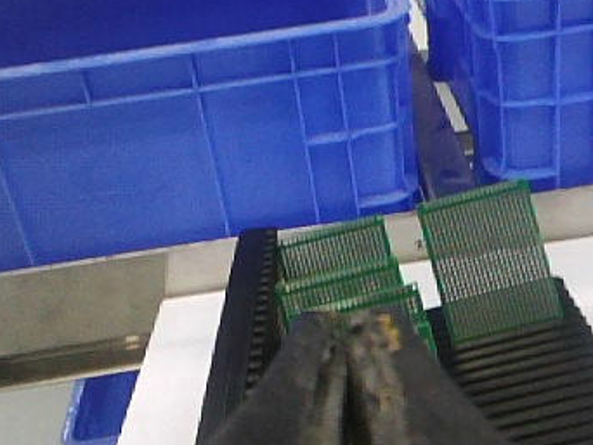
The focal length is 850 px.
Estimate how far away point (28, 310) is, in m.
0.612
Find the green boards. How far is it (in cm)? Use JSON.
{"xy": [493, 262], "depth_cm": 44.5}
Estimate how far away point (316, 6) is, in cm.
84.1
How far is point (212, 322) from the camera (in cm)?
56.3
